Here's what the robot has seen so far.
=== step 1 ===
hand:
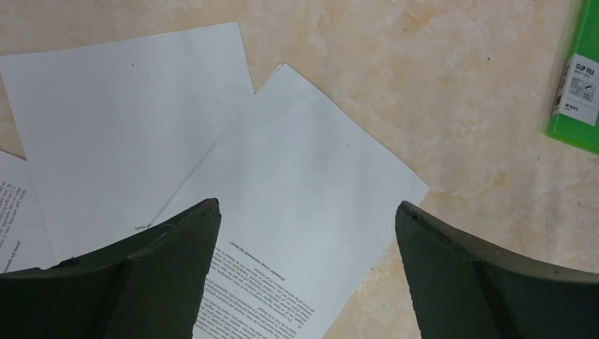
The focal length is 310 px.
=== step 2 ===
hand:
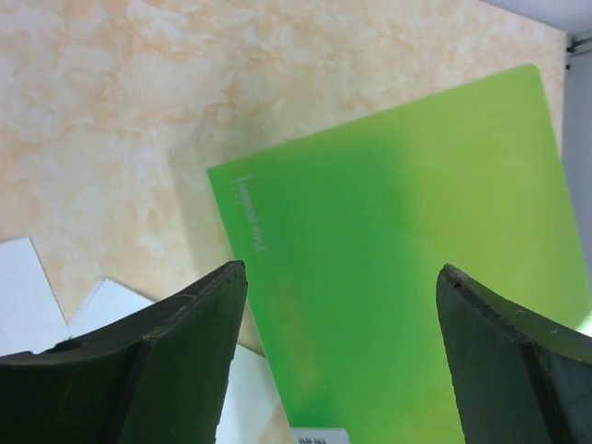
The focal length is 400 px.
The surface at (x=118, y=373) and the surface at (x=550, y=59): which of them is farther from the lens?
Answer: the surface at (x=550, y=59)
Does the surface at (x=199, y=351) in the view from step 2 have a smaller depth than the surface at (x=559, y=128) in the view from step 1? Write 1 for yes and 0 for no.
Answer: 1
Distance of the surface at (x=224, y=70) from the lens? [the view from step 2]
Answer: about 36 centimetres
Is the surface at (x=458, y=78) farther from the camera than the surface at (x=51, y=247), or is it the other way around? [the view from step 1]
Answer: the surface at (x=458, y=78)
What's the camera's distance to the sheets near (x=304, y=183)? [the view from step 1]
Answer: about 32 centimetres
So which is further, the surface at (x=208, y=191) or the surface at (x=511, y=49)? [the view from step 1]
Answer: the surface at (x=511, y=49)
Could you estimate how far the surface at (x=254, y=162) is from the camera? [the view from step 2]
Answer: about 29 centimetres
